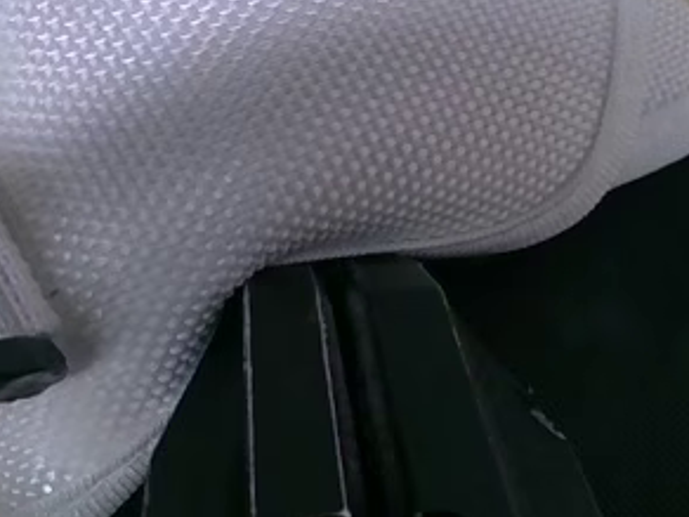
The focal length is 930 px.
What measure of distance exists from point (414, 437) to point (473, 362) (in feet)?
0.04

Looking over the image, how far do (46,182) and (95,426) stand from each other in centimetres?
2.4

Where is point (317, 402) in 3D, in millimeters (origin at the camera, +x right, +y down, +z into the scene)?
(-2, 10, 67)

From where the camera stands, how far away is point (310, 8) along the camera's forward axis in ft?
0.28

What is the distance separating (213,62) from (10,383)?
3.4cm

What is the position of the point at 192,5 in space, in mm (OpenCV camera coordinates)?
(-15, -24, 85)

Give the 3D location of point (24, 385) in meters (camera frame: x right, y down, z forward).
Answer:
(-0.027, 0.011, 0.075)

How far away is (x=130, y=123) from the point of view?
84 mm

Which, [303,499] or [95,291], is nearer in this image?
[303,499]

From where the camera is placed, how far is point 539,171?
96 mm

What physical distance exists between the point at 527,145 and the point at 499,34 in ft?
0.04

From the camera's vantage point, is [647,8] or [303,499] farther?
[647,8]

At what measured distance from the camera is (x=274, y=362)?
0.233 feet

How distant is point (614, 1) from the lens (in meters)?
0.10

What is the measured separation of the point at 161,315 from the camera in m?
0.08

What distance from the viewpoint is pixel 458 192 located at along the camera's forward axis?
0.09 m

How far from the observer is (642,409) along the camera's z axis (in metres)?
0.11

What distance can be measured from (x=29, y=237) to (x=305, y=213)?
26 millimetres

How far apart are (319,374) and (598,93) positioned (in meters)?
0.05

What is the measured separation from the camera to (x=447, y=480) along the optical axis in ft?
0.20

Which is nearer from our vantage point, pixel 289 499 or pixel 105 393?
pixel 289 499
